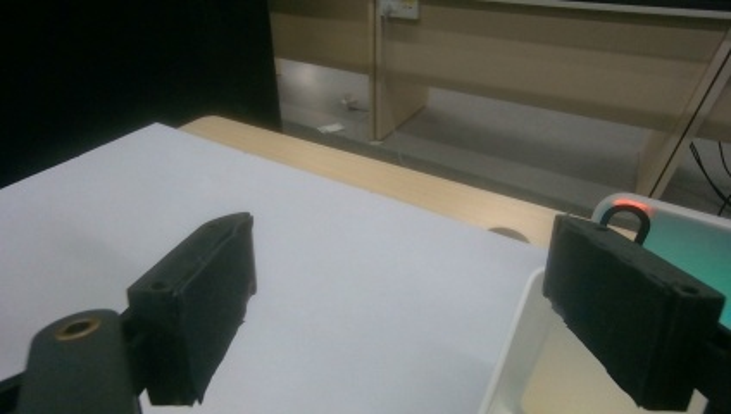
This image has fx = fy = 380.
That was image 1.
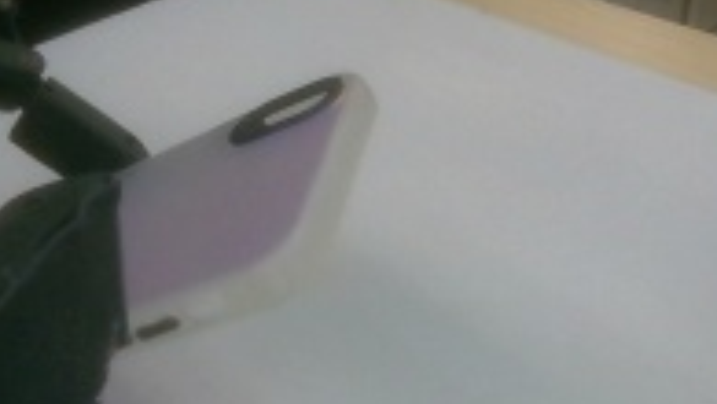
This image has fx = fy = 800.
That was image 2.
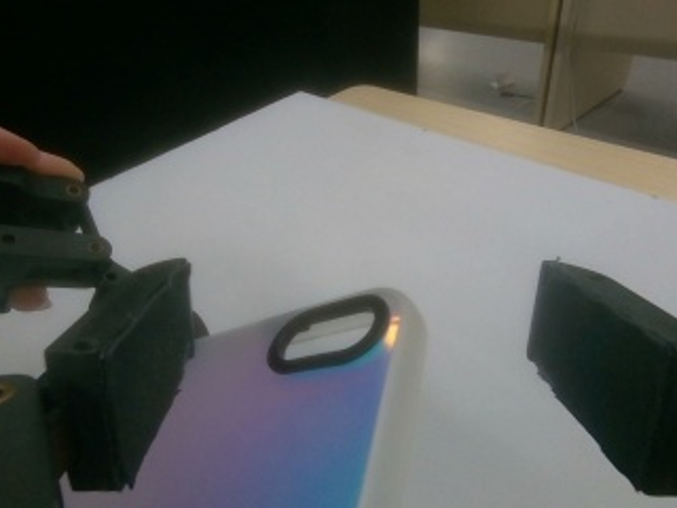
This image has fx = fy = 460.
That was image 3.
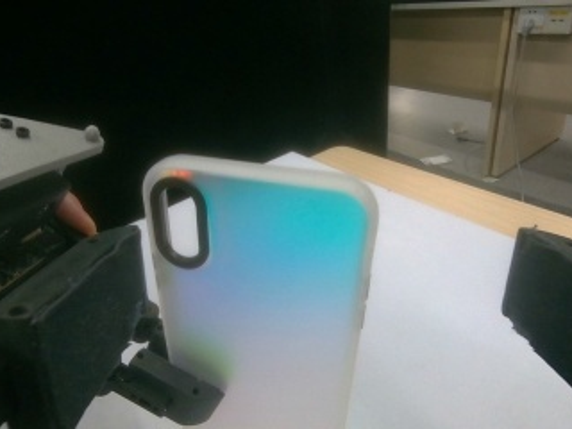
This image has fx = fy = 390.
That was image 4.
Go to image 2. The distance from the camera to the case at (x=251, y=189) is 0.17 metres.
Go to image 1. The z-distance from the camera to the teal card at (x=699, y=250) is 0.17 metres.
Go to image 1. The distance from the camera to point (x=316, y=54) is 1.81 metres.
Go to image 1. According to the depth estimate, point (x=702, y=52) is 1.14 metres from the camera.
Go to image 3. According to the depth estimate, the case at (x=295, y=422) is 0.09 metres from the camera.
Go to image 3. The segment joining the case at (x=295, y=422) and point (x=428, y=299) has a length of 0.20 metres.
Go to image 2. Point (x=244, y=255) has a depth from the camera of 0.15 metres.
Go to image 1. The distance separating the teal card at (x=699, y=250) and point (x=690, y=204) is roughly 1.71 metres.
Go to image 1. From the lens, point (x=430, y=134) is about 1.99 metres away.
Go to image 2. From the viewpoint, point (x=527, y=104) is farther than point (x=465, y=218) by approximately 0.07 metres.
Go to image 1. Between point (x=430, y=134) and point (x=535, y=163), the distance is 0.54 metres.
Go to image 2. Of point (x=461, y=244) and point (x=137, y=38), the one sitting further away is point (x=137, y=38).
